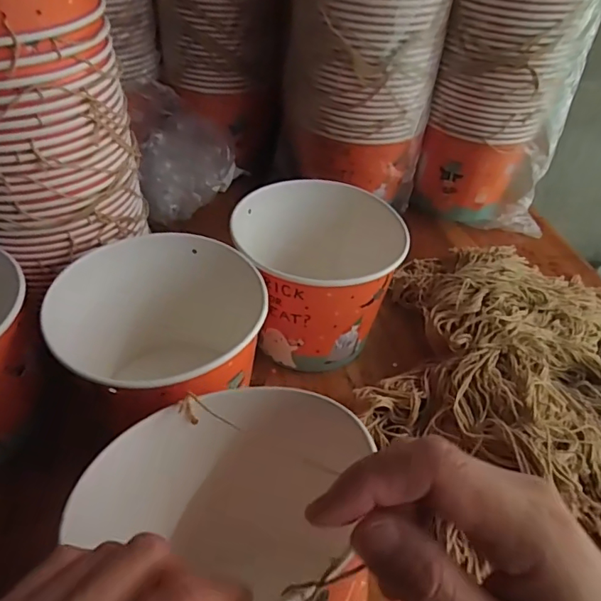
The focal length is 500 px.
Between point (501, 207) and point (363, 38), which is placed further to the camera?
point (501, 207)

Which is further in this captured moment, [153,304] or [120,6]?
[120,6]

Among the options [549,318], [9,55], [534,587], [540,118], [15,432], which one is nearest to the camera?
[534,587]

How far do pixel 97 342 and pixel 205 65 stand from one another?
403mm

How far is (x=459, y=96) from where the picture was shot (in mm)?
601

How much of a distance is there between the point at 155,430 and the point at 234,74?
0.503 m

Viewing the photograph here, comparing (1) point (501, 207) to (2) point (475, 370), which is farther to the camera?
(1) point (501, 207)

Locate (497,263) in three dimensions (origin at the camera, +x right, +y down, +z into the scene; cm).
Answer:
(21.5, -4.1, 54.9)

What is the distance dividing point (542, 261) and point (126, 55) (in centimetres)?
59.3

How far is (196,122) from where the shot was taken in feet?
2.220

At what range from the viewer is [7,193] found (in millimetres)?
378

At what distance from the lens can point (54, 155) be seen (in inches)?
14.82

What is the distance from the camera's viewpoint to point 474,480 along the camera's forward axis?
15.1 centimetres

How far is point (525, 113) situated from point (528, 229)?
17.2 centimetres

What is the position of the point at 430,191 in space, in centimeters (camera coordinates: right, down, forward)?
(18.2, -15.3, 70.4)

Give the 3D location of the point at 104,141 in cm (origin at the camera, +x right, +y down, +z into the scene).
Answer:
(-15.7, -12.7, 40.2)

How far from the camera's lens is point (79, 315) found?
0.405m

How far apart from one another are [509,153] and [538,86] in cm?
9.2

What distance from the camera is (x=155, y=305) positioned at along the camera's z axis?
0.443m

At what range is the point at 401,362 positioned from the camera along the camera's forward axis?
0.523 meters

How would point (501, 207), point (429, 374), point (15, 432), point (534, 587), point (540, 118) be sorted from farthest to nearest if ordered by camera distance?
point (501, 207) → point (540, 118) → point (429, 374) → point (15, 432) → point (534, 587)

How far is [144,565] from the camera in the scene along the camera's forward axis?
19.5cm

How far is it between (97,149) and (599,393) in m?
0.497
